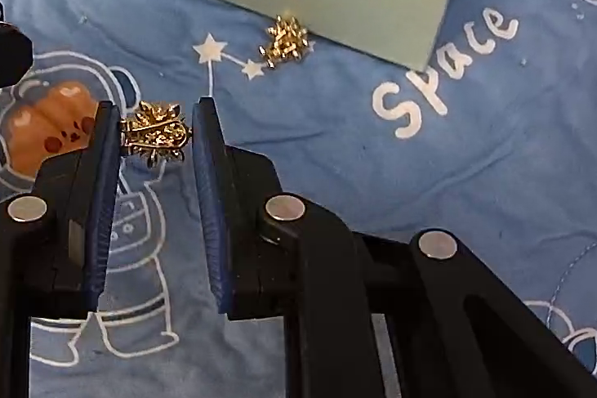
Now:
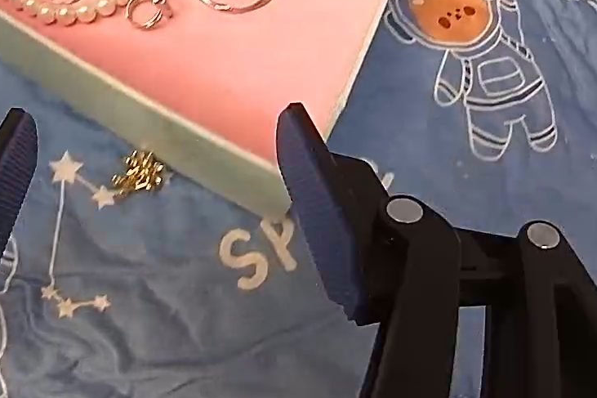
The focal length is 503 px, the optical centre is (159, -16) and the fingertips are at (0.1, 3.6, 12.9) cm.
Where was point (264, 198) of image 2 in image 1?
[410, 45]
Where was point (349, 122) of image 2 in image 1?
out of view
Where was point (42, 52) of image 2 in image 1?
out of view
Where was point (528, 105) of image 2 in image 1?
out of view
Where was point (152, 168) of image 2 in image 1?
[297, 33]
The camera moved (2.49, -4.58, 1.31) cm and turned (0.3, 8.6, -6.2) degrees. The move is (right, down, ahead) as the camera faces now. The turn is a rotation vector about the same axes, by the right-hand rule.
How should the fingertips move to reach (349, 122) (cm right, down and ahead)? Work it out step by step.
Same point in image 1: out of view, so can't triangulate
Depth: about 19.2 cm
Right of the camera: about 7.9 cm
Down from the camera: about 5.7 cm
From the fingertips = (right, down, depth) - fingertips = (7.9, 5.7, 19.2) - (0.1, 3.6, 12.9) = (7.8, 2.1, 6.3) cm
Between the fingers? no
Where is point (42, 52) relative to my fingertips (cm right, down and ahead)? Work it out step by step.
Same point in image 1: out of view, so can't triangulate
Depth: about 17.7 cm
Right of the camera = (x - centre x) * depth / focal length = (42 - 159) * 17.7 / 503 = -4.1 cm
Down from the camera = (y - centre y) * depth / focal length = (52 - (-16)) * 17.7 / 503 = 2.4 cm
From the fingertips = (right, down, depth) - fingertips = (-4.1, 2.4, 17.7) - (0.1, 3.6, 12.9) = (-4.2, -1.2, 4.8) cm
Between the fingers? no
